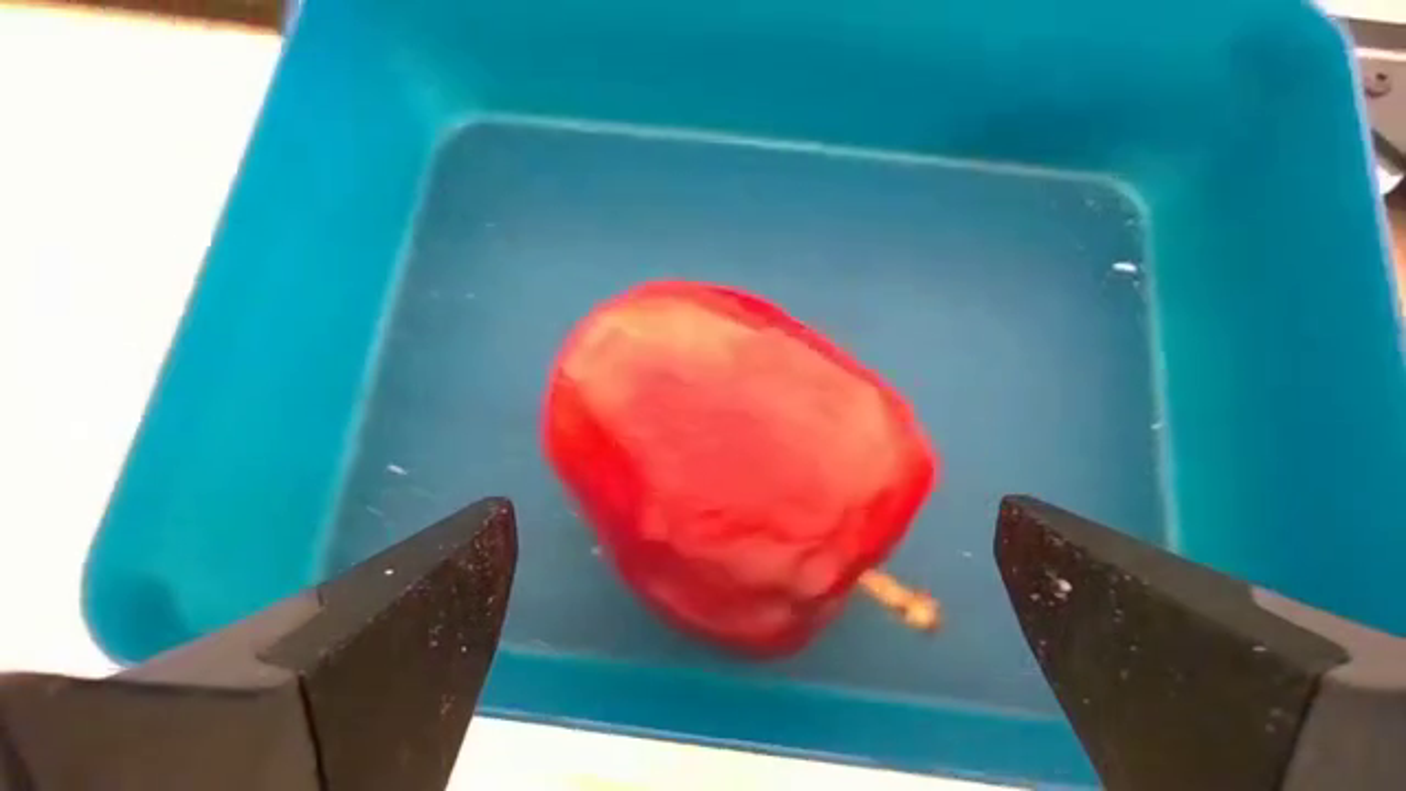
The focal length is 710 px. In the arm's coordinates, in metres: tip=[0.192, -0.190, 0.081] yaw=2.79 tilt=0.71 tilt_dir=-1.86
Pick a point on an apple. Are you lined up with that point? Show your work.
Apple: pixel (737, 464)
Going straight down, the gripper lands at: (763, 548)
Error right in the picture ≈ -0.005 m
Error up in the picture ≈ 0.016 m
Picture right, in the arm's axes = (cos(yaw), sin(yaw)) = (cos(2.79), sin(2.79)) = (-0.939, 0.344)
Picture up, in the arm's axes = (-sin(yaw), cos(yaw)) = (-0.344, -0.939)
Move = error right × picture right + error up × picture up = -0.005 × (-0.939, 0.344) + 0.016 × (-0.344, -0.939) = (-0.001, -0.017) m
New position = tip + move = (0.192, -0.190) + (-0.001, -0.017) = (0.191, -0.207) m
Distance to move = √((-0.001)² + (-0.017)²) = 0.017 m
Lined up (within 0.02 m)? 0.017 < 0.02, so yes
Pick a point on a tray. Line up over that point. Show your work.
Tray: pixel (332, 288)
Going straight down, the gripper lands at: (763, 548)
Error right in the picture ≈ -0.124 m
Error up in the picture ≈ 0.082 m
Picture right, in the arm's axes = (cos(yaw), sin(yaw)) = (cos(2.79), sin(2.79)) = (-0.939, 0.344)
Picture up, in the arm's axes = (-sin(yaw), cos(yaw)) = (-0.344, -0.939)
Move = error right × picture right + error up × picture up = -0.124 × (-0.939, 0.344) + 0.082 × (-0.344, -0.939) = (0.088, -0.120) m
New position = tip + move = (0.192, -0.190) + (0.088, -0.120) = (0.280, -0.310) m
Distance to move = √(0.088² + (-0.120)²) = 0.149 m
Lined up before the move (within 0.02 m)? 0.149 ≥ 0.02, so no
